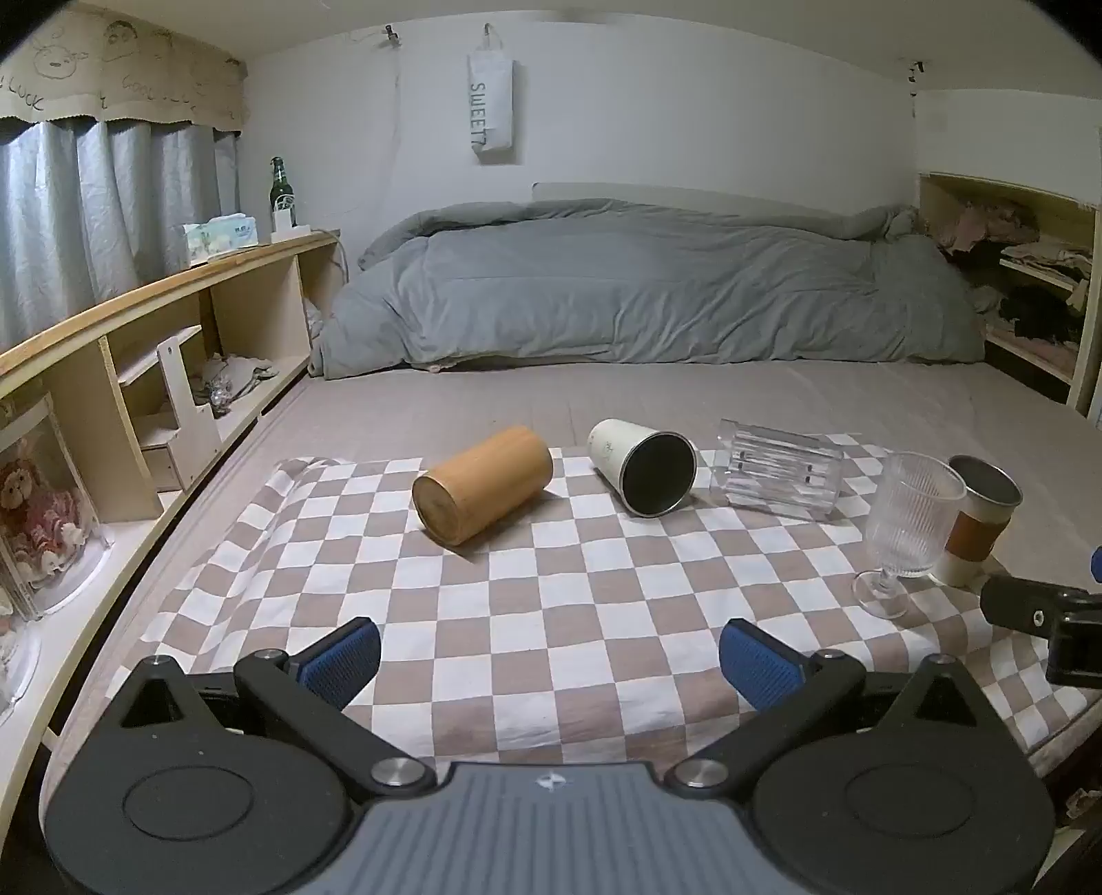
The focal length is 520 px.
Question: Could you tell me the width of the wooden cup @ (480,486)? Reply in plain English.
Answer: Looks like 0.067 metres.

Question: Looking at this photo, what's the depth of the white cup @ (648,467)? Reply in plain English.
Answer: Somewhere near 0.478 metres.

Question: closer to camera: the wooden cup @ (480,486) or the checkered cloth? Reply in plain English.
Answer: The checkered cloth is in front.

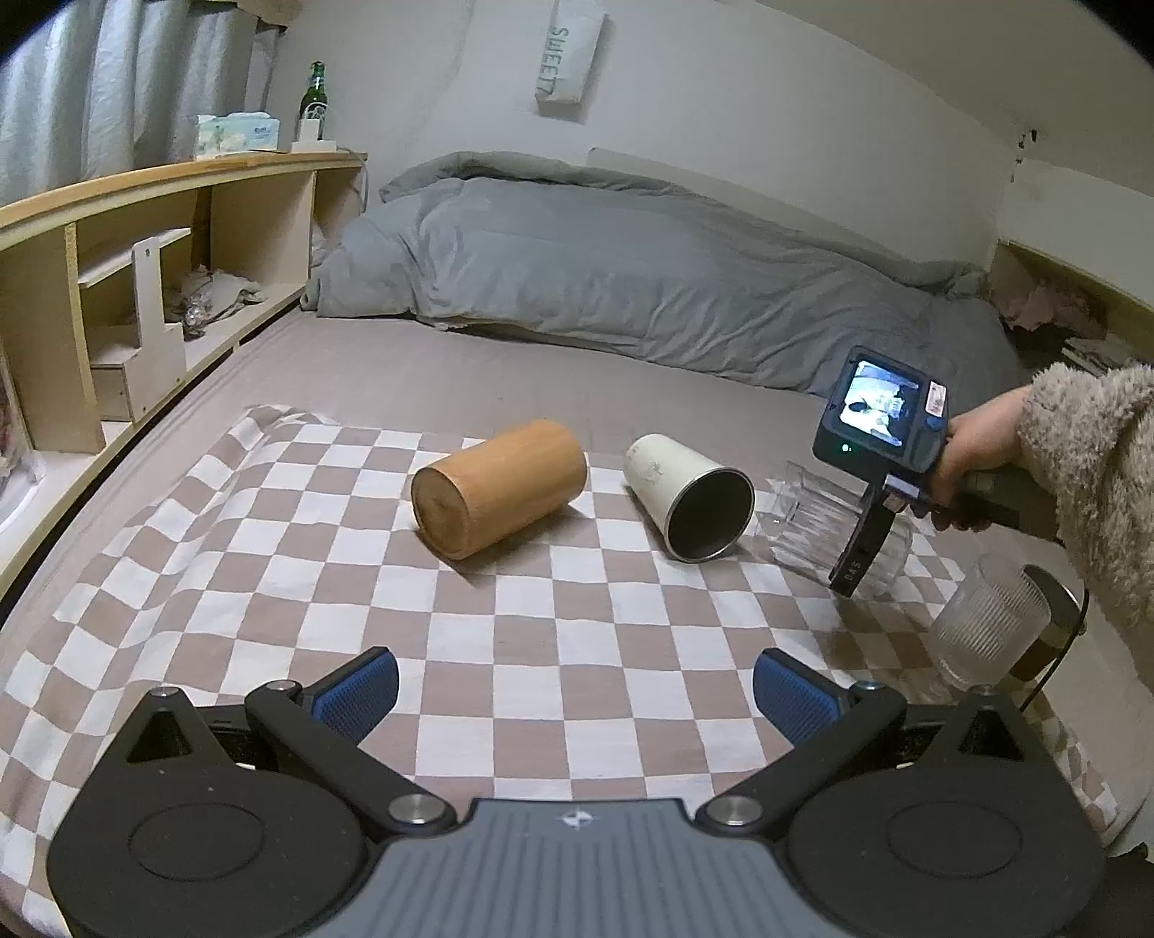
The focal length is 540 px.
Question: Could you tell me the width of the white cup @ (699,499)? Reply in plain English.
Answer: Looks like 0.071 metres.

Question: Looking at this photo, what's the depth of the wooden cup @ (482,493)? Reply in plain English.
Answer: Somewhere near 0.348 metres.

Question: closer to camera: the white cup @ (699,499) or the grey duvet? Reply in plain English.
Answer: The white cup is in front.

